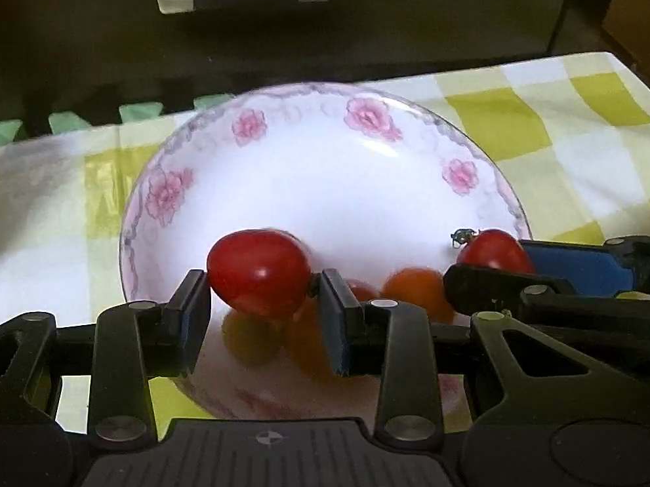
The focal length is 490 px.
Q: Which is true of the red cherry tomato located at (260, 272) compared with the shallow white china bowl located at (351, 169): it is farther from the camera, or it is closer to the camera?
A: closer
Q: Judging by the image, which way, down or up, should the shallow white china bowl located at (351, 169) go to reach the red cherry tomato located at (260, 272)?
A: down
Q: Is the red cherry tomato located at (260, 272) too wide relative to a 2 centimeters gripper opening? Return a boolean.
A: true
